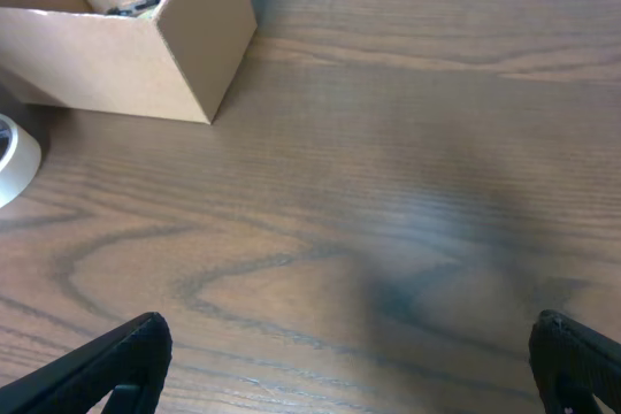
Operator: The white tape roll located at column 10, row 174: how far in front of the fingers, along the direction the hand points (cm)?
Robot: ~19.8 centimetres
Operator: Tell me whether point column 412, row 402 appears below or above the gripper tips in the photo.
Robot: Below
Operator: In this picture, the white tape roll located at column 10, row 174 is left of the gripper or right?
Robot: Left
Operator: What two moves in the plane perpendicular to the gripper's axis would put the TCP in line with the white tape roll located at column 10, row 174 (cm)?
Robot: 26.2 centimetres left / 2.6 centimetres down
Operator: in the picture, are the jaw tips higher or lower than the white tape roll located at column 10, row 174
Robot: Lower
